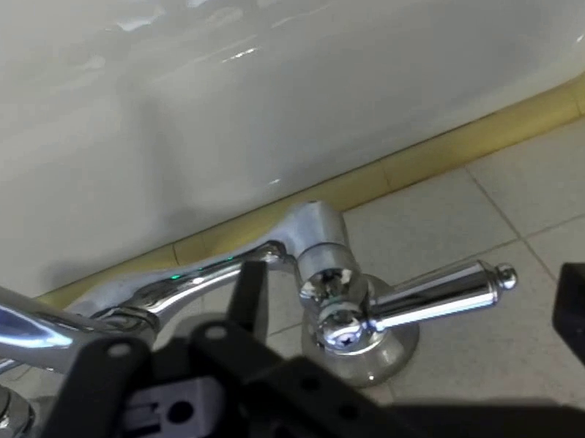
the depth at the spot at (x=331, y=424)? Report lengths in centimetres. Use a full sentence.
The z-distance from the camera to the spot at (x=331, y=424) is 8.1 centimetres.
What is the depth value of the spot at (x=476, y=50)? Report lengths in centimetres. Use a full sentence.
The spot at (x=476, y=50) lies at roughly 42.3 centimetres from the camera.
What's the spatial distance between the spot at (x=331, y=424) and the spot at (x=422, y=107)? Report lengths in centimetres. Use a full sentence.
In the real scene, the spot at (x=331, y=424) and the spot at (x=422, y=107) are separated by 39.1 centimetres, point to point.
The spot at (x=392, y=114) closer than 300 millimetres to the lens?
No
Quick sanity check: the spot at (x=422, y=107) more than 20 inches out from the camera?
No
